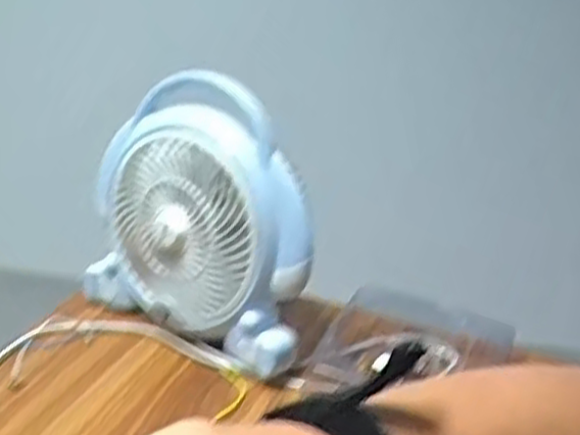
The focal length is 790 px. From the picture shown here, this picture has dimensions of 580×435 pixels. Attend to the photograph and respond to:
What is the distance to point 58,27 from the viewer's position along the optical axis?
138.0 cm

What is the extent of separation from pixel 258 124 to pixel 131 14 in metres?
0.575

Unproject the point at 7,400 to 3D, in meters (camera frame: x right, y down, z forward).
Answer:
(-0.255, 0.166, 0.716)

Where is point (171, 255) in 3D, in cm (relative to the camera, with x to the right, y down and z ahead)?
(-11.8, 3.8, 78.6)

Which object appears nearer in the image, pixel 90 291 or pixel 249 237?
pixel 249 237

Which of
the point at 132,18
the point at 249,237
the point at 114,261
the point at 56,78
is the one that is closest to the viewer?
the point at 249,237

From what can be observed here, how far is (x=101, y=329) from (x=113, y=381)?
6.7 cm

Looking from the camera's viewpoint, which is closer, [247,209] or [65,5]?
[247,209]

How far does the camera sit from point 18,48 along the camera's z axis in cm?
147.1

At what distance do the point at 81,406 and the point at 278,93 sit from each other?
1.586 ft

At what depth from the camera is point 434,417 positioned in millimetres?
279

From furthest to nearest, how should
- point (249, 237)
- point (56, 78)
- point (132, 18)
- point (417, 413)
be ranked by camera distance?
point (56, 78) → point (132, 18) → point (249, 237) → point (417, 413)

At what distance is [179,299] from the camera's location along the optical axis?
80.0cm

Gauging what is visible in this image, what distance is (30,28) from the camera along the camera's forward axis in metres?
1.427

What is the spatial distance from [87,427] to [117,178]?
26.4cm

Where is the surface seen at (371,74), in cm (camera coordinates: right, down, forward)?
(8.2, -14.5, 80.1)

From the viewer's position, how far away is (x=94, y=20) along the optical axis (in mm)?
1308

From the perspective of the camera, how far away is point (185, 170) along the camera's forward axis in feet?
2.548

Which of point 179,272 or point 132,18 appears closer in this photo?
point 179,272

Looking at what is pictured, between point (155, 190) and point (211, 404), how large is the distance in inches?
8.67

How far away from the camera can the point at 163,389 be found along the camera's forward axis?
2.536ft

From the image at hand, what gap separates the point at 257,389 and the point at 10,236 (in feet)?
3.986

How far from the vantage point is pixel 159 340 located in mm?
820
